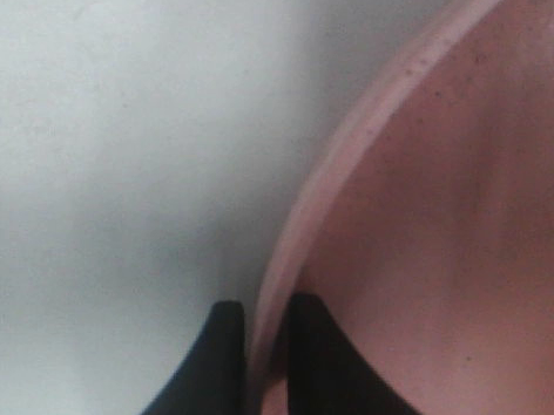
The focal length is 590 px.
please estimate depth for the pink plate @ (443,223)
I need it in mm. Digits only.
121
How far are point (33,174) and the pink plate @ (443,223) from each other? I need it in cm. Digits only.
8
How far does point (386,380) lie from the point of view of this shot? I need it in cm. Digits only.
13
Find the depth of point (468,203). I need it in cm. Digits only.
12
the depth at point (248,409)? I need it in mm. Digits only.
115
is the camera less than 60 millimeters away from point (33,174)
no
